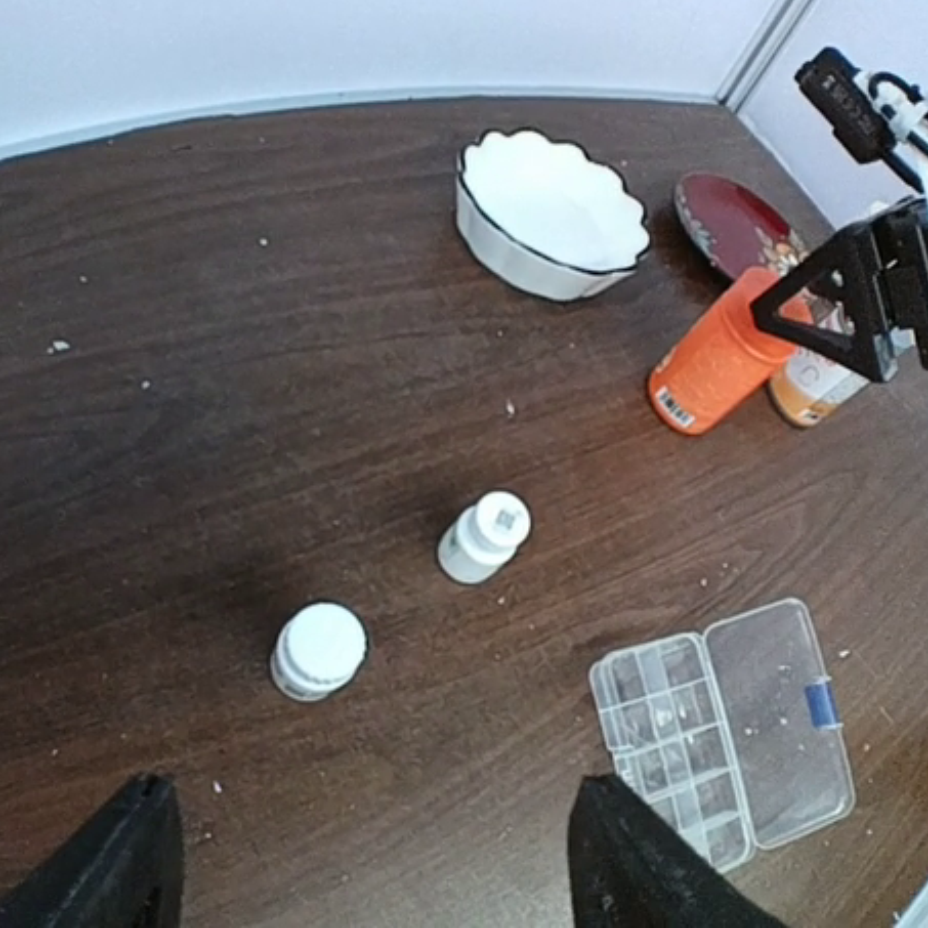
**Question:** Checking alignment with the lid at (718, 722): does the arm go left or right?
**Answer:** Right

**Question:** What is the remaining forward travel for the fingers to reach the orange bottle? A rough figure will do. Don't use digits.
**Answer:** Twenty-eight centimetres

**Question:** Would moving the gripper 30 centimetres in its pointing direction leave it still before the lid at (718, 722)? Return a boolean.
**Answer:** False

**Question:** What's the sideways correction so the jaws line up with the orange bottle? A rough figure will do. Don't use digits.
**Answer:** Right nineteen centimetres

